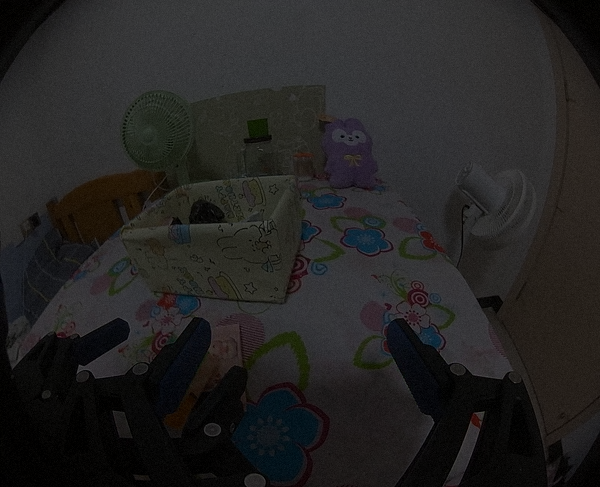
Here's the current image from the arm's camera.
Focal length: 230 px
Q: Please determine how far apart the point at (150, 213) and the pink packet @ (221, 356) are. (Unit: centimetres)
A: My estimate is 21.3 centimetres.
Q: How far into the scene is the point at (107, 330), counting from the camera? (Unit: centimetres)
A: 11.6 centimetres.
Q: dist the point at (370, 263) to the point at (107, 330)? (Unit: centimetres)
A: About 29.4 centimetres.
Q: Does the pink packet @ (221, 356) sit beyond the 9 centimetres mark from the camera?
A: yes
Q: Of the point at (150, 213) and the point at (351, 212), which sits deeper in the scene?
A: The point at (351, 212) is more distant.
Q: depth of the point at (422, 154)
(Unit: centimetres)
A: I'd say 61.4 centimetres.
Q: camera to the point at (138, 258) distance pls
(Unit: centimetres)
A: It's roughly 22.5 centimetres from the lens.
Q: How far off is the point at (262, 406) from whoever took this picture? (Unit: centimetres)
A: That's 15.3 centimetres.
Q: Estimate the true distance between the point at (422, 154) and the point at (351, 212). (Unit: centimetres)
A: Roughly 42.9 centimetres.
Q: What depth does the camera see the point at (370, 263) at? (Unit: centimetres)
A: Maybe 29.4 centimetres.
